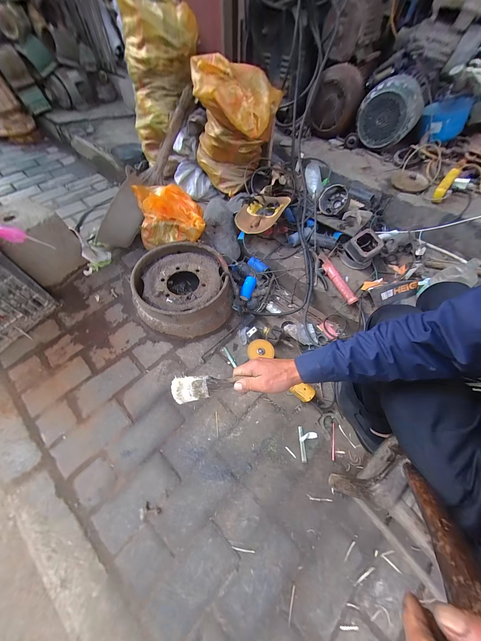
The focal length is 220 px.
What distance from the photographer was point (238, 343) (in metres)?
0.96

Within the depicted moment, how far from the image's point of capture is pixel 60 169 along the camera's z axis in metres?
1.83

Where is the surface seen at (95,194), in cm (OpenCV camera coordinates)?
(-104.1, -90.6, 159.2)

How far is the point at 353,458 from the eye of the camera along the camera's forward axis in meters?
0.74

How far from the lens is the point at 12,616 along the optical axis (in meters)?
0.67

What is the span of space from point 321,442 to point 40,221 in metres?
1.41

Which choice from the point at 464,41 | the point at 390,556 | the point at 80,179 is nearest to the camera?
the point at 390,556

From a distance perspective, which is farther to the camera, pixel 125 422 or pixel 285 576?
pixel 125 422

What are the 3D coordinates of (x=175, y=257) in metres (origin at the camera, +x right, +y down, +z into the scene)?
(-0.303, -0.296, 1.043)

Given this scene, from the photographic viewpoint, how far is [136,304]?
0.95 metres

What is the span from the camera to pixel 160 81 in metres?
1.12

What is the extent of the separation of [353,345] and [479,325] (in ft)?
0.49

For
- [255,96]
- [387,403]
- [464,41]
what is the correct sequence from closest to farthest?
[387,403], [255,96], [464,41]

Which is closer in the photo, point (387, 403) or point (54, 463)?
point (387, 403)

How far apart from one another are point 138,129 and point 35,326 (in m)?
1.21

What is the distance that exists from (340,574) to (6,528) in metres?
1.10

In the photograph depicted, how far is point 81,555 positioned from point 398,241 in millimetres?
1554

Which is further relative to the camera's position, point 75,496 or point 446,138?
point 446,138

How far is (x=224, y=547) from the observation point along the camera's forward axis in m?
0.62

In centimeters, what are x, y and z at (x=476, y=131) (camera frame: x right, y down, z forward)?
(111.0, -88.7, 104.3)

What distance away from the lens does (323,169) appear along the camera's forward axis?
43.94 inches

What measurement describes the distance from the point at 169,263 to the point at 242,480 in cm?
90.2

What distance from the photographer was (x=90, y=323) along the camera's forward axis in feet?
3.23
